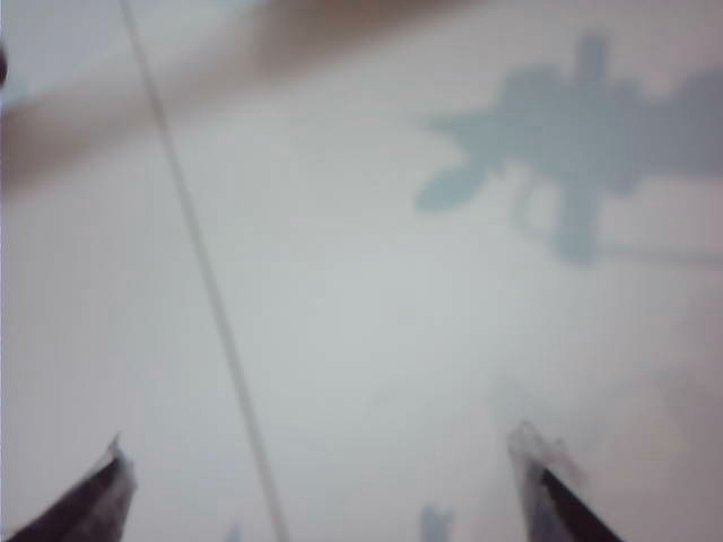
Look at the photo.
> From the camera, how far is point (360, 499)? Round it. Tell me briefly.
Looking through the camera, point (360, 499) is about 0.25 meters away.
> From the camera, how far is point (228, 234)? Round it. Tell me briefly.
Looking through the camera, point (228, 234) is about 0.35 meters away.
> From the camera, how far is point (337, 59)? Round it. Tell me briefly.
Looking through the camera, point (337, 59) is about 0.44 meters away.
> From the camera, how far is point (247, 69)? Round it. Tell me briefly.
Looking through the camera, point (247, 69) is about 0.46 meters away.
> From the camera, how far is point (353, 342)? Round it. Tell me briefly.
Looking through the camera, point (353, 342) is about 0.29 meters away.
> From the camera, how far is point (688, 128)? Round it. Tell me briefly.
Looking through the camera, point (688, 128) is about 0.34 meters away.
